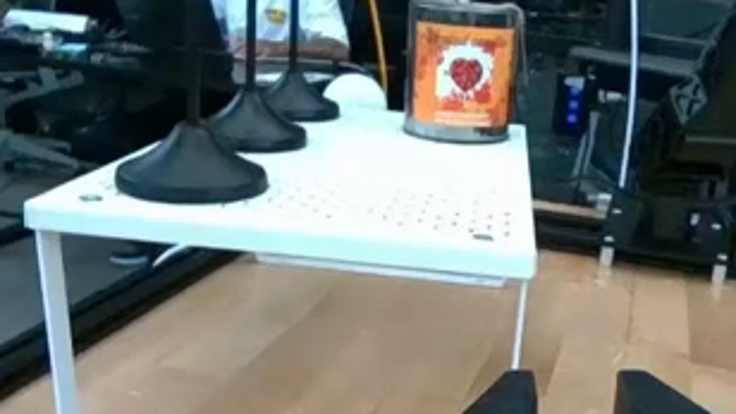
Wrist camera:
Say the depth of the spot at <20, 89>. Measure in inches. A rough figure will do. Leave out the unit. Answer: 119
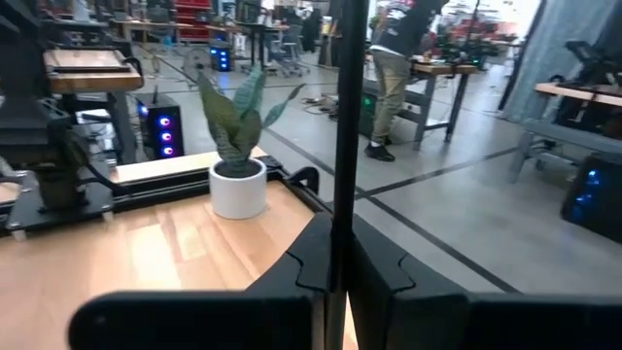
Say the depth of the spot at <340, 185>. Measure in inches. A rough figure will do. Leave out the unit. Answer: 4
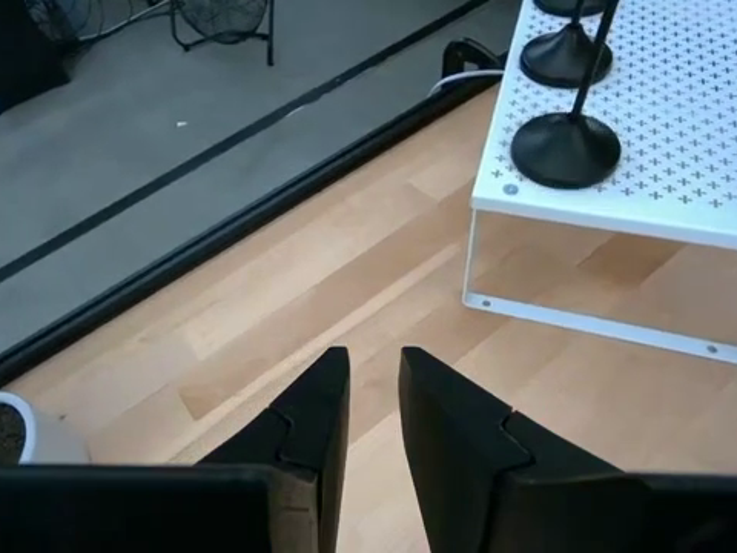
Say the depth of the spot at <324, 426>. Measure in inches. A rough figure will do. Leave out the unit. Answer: 3
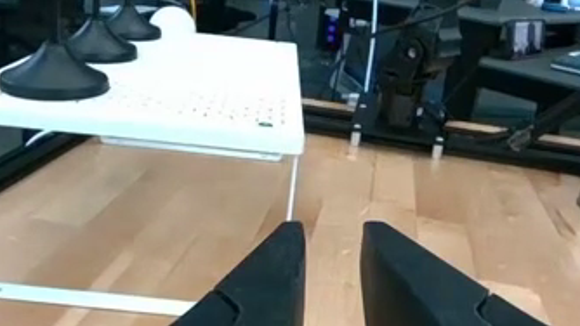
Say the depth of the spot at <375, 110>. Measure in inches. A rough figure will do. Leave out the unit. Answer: 30
